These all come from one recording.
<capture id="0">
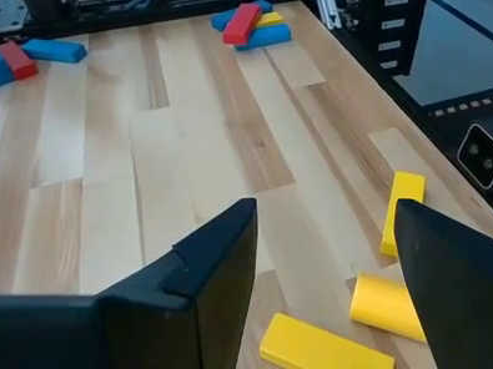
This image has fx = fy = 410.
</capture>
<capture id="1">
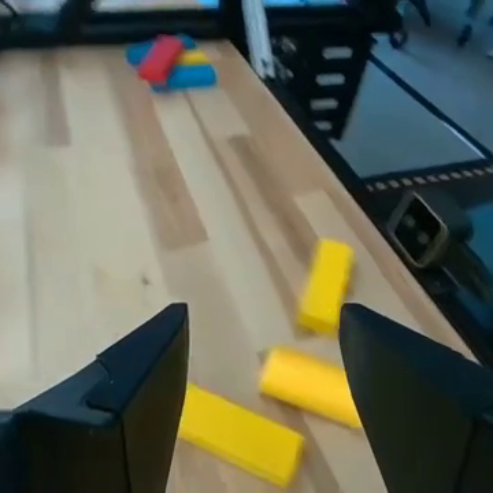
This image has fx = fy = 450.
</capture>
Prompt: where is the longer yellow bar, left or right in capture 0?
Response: right

